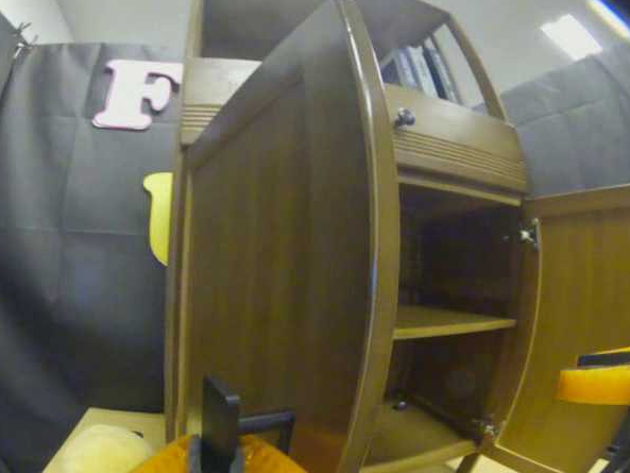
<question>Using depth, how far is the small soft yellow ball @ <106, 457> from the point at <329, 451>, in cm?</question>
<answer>54.2cm</answer>
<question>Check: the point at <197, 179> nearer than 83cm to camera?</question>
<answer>yes</answer>
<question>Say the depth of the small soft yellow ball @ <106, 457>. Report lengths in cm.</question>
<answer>39.2cm</answer>
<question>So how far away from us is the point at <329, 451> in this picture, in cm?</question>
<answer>14.0cm</answer>
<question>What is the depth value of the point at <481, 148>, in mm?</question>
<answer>518mm</answer>
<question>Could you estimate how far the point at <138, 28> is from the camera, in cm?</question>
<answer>185.3cm</answer>
